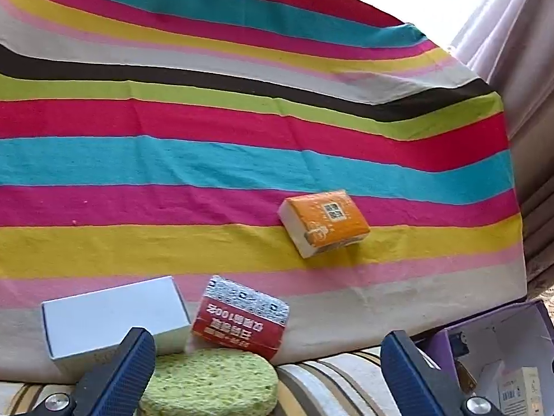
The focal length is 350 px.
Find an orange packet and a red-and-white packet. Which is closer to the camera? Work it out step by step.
Orange packet: pixel (324, 222), depth ≈ 29.6 cm
Red-and-white packet: pixel (242, 318), depth ≈ 21.4 cm
Compare the depths: 21.4 < 29.6
Closer to the camera: red-and-white packet
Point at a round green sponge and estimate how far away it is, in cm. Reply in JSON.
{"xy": [211, 391], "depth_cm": 16.1}
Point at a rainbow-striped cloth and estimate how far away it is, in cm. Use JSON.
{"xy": [105, 166], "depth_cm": 28.0}
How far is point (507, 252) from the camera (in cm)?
44.9
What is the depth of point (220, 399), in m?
0.152
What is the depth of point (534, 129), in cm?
64.8
